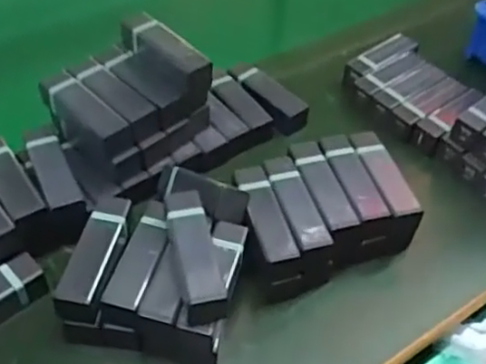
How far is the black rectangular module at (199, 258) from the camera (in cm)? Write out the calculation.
Endpoints: (180, 192), (211, 322)
True size ≈ 8.9 cm
Size in the image = √((211 - 180)² + (322 - 192)²) = 134 px
Focal length ≈ 630 px
Distance from the camera = focal length × true size / size in the image = 630 × 8.9 / 134 = 41.8 cm
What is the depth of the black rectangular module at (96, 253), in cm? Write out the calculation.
Endpoints: (117, 197), (68, 321)
True size ≈ 9.3 cm
Size in the image = √((117 - 68)² + (321 - 197)²) = 133 px
Distance from the camera = focal length × true size / size in the image = 630 × 9.3 / 133 = 44.1 cm
